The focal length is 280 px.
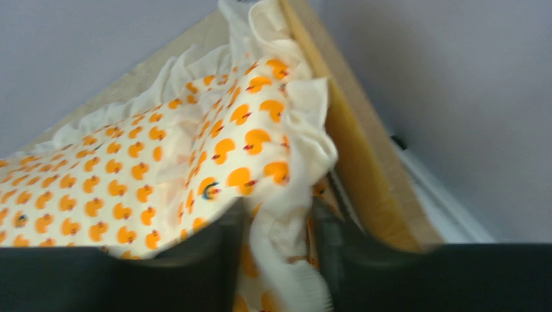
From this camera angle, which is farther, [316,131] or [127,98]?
[127,98]

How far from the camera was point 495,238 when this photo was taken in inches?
13.54

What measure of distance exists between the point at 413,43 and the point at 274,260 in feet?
0.828

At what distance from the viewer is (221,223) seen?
0.106 meters

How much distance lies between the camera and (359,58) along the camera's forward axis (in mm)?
363

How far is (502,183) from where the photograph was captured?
278 millimetres

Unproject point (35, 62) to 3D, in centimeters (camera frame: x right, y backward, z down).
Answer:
(-37.0, -42.0, -14.7)

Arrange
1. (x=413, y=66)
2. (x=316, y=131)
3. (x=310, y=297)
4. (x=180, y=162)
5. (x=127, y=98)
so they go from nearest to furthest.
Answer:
(x=310, y=297) → (x=316, y=131) → (x=180, y=162) → (x=413, y=66) → (x=127, y=98)

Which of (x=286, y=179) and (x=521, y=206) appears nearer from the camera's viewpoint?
(x=286, y=179)

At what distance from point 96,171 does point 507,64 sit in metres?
0.348

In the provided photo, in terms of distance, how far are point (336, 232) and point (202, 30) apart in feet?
1.696

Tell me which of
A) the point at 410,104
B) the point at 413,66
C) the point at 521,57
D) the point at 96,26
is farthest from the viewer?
the point at 96,26

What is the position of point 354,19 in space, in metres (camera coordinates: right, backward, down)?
(0.084, -0.323, -0.162)

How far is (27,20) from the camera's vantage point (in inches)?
14.81

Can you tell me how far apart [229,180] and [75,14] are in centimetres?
44.3

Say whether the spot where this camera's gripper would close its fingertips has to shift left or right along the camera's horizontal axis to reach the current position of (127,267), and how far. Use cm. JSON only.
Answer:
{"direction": "left", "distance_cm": 2.3}

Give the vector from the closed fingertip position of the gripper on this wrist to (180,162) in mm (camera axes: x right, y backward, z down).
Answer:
(-90, -110, -24)

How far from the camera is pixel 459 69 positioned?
0.235 m

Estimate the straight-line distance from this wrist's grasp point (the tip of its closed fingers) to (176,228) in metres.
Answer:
0.118

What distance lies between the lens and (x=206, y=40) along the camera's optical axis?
0.504 m

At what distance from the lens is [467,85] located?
239 mm

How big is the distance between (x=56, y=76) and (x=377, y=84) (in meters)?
0.498

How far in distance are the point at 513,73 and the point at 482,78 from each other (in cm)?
2.6

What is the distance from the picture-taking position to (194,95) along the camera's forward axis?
1.027 ft

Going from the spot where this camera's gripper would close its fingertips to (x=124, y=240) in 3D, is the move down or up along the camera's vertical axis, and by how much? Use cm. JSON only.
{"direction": "down", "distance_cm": 4.2}

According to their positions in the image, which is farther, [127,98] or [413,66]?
[127,98]

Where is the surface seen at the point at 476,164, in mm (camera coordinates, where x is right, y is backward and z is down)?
(206, -294, 4)
